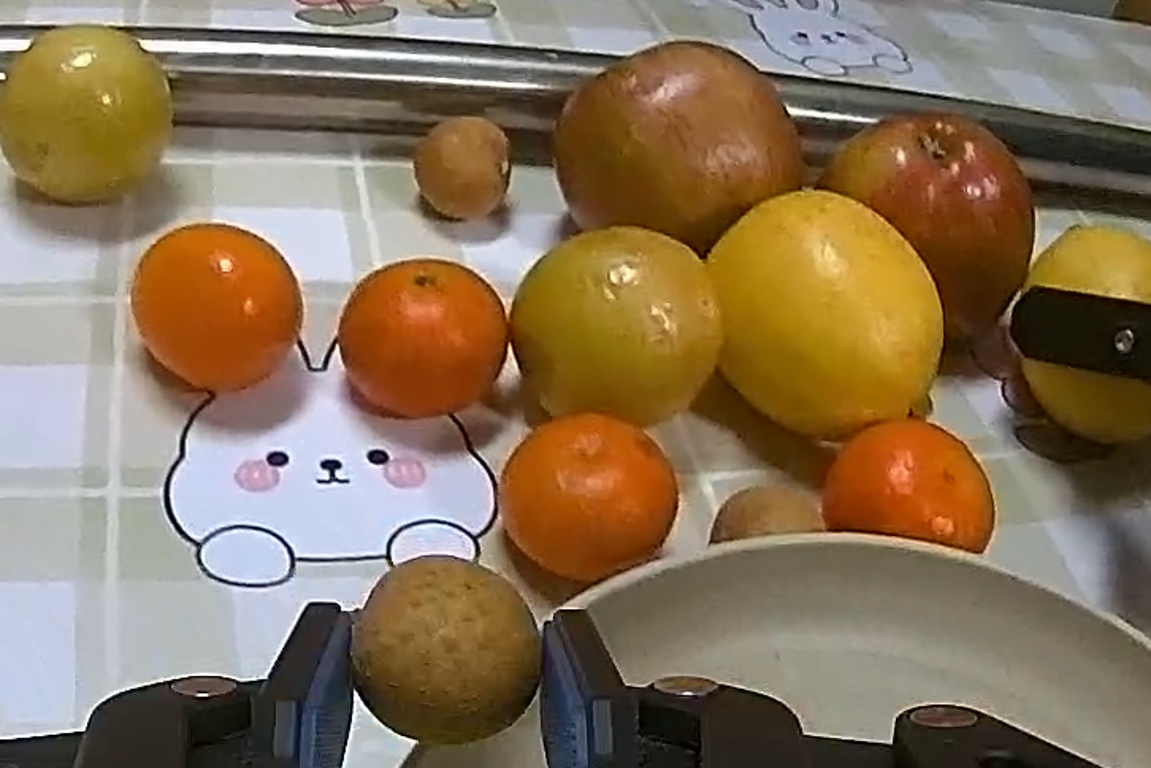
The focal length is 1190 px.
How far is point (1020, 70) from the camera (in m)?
0.460
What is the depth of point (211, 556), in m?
0.220
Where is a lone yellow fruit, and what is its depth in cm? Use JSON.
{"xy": [83, 115], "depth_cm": 26.9}
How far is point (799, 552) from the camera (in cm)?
20.6
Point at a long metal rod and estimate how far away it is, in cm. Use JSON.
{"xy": [384, 67], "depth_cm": 32.0}
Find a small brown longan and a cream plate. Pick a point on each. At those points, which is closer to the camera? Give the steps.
Small brown longan: at (447, 649), depth ≈ 13.1 cm
Cream plate: at (875, 646), depth ≈ 20.9 cm
Depths: 13.1 < 20.9
Closer to the camera: small brown longan
